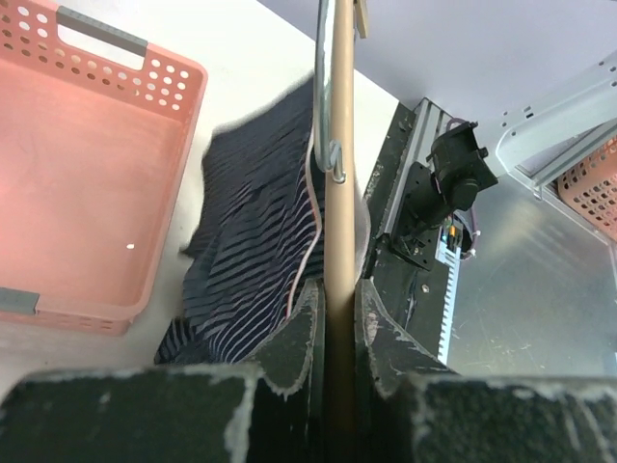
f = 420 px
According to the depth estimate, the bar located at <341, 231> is 13.8 centimetres from the camera.
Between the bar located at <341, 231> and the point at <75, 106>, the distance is 43.8 centimetres.
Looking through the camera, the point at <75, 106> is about 46.7 centimetres away.
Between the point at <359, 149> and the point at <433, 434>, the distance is 64.0 centimetres.
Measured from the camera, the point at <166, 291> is 40.6 centimetres away.
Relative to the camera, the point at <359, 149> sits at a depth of 65.0 centimetres.
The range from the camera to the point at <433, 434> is 3.0 centimetres.
